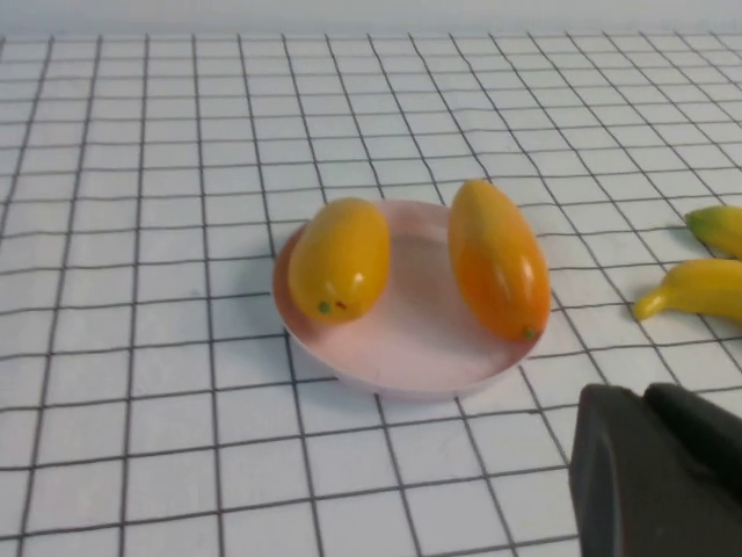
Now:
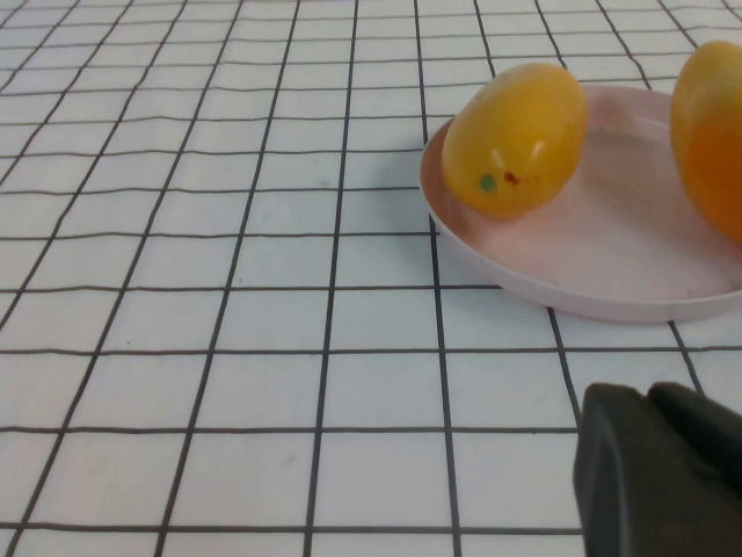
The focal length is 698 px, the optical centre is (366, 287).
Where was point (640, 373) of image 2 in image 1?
[438, 438]
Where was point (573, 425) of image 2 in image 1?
[395, 484]
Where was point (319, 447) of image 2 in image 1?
[222, 526]
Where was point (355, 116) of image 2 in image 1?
[211, 224]
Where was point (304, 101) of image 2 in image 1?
[166, 210]
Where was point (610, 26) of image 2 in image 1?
[408, 130]
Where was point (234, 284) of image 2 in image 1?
[133, 394]
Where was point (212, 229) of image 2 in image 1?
[106, 344]
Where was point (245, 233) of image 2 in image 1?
[134, 346]
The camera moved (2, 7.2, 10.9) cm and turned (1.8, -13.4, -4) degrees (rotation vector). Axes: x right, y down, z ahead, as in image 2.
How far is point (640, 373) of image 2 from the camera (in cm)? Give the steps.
Match in image 1: (438, 438)
Lens distortion: small
Corrected for the turn = (438, 438) rotated by (-1.8, 13.4, 4) degrees = (599, 481)
Parallax in y = 481 − 373 = 108 px
Pixels from centre = 481 − 287 = 194 px
Depth = (focal length × move down − pixels from centre × move ahead) ÷ parallax = (698 × 7.2 − 194 × 10.9) ÷ 108 = (5025.6 − 2114.6) ÷ 108 = 2911 ÷ 108 = 27.0 cm
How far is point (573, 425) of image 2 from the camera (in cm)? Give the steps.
Match in image 1: (395, 484)
Lens distortion: small
Corrected for the turn = (395, 484) rotated by (-1.8, 13.4, 4) degrees = (549, 523)
Parallax in y = 523 − 425 = 98 px
Pixels from centre = 523 − 287 = 236 px
Depth = (focal length × move down − pixels from centre × move ahead) ÷ parallax = (698 × 7.2 − 236 × 10.9) ÷ 98 = (5025.6 − 2572.4) ÷ 98 = 2453.2 ÷ 98 = 25.0 cm
